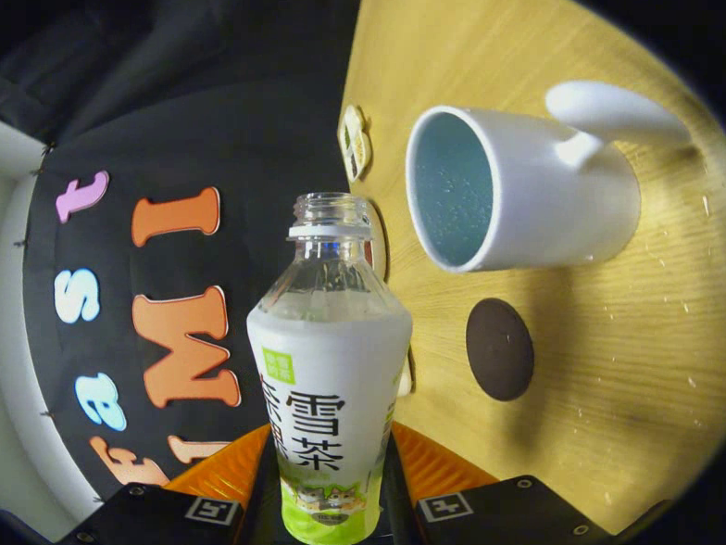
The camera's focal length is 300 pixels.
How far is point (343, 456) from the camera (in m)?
0.099
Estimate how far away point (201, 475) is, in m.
0.089
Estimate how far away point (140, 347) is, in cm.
73.7
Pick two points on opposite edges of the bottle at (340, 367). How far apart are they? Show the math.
Physical size ≈ 4.9 cm
Endpoints: (261, 382), (405, 355)
Apparent size = √((405 − 261)² + (382 − 355)²) = 147 px
